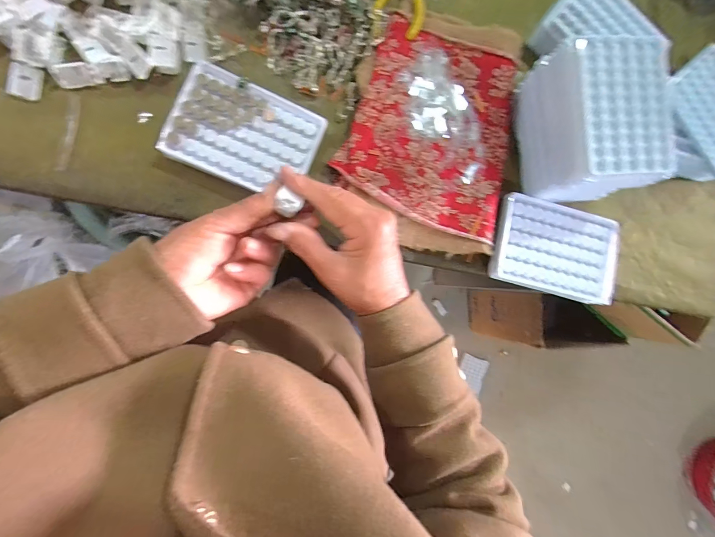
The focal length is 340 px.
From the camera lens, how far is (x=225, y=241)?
0.818 feet

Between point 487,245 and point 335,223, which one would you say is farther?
point 487,245

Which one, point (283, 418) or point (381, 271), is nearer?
point (283, 418)

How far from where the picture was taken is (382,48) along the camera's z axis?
34.7 cm

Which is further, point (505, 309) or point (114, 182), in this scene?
point (505, 309)

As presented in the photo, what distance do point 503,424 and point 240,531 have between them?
4.648 feet

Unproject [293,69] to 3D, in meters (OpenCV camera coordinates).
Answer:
(-0.063, -0.197, 0.340)

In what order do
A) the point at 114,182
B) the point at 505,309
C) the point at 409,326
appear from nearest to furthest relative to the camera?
the point at 409,326 → the point at 114,182 → the point at 505,309

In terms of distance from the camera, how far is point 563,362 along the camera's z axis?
1.09 metres

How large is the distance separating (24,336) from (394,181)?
0.31 m

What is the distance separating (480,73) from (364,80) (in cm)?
12.1

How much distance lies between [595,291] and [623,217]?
115 mm

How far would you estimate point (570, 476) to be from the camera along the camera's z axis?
122.4 cm

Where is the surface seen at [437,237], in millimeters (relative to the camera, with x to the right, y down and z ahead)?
(83, -33, 354)

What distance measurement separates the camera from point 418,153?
0.35 meters

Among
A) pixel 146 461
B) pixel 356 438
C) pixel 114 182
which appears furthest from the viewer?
pixel 114 182

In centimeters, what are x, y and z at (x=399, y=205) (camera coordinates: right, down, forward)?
(4.2, -6.3, 34.2)

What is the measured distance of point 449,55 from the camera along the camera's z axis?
354 mm

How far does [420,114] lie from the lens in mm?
354

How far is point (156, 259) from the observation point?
0.23 meters

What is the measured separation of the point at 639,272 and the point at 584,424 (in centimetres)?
98.2

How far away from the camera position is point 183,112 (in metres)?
0.31

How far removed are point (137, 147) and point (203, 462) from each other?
28.5 centimetres
